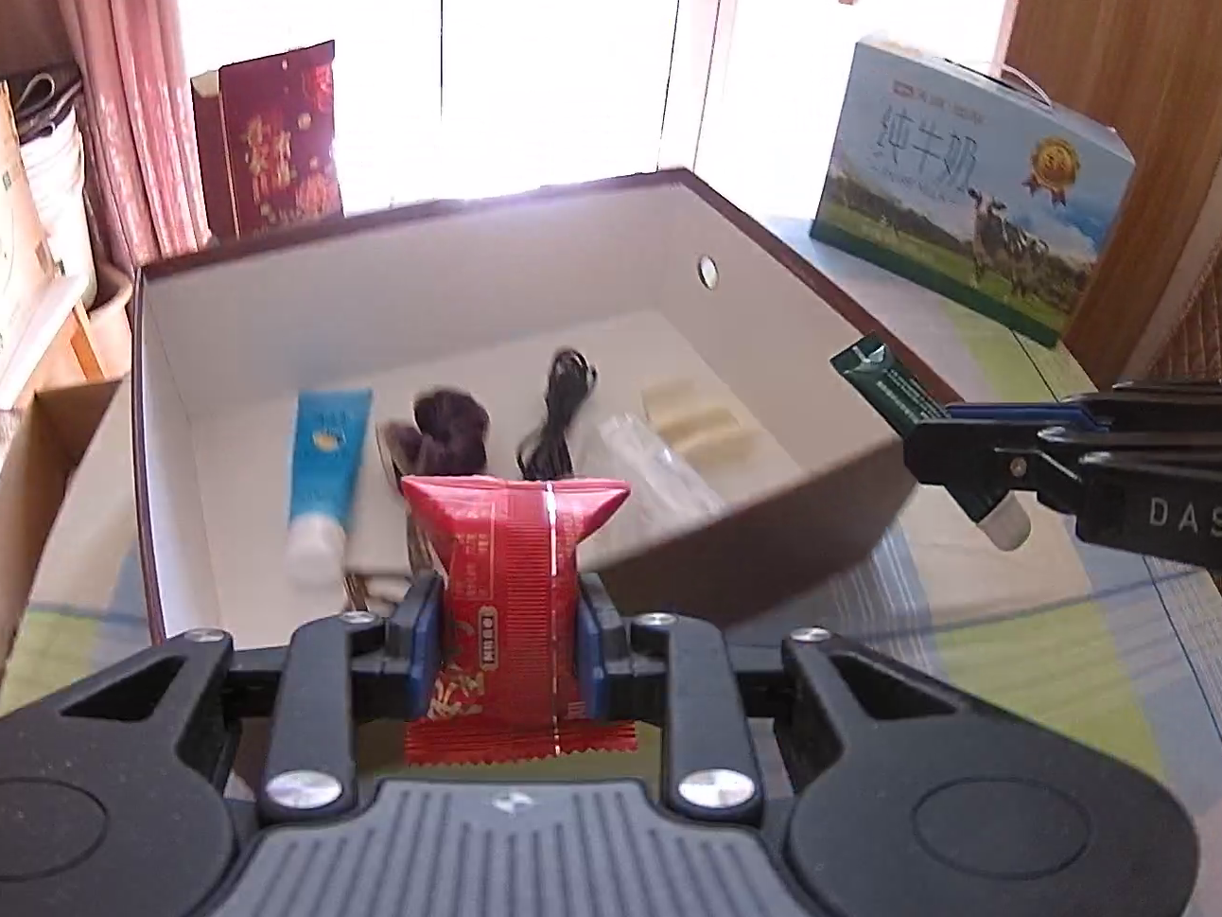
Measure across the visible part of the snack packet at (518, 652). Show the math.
Actual span: about 5.4 cm
Edge pixels: (517, 480), (520, 758)
Span in the image = sqrt((520 - 517)^2 + (758 - 480)^2) = 278 px
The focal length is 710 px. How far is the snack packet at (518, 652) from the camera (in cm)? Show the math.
Distance = focal length * actual span / span in the image = 710 * 5.4 / 278 = 13.8 cm
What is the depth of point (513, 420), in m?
0.425
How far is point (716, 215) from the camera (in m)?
0.418
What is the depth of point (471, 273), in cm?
42.6
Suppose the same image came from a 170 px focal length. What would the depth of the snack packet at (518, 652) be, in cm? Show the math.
Distance = focal length * actual span / span in the image = 170 * 5.4 / 278 = 3.3 cm
